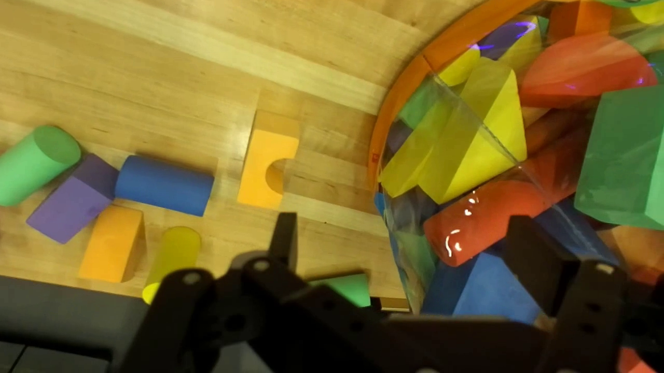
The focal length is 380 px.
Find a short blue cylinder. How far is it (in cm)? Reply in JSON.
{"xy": [165, 185], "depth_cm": 32.1}
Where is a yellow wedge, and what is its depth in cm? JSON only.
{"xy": [485, 134], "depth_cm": 24.1}
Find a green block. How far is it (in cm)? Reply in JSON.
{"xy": [619, 155], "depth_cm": 20.9}
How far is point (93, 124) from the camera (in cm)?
32.2
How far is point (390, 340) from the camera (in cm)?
7.6
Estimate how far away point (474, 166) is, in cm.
25.3
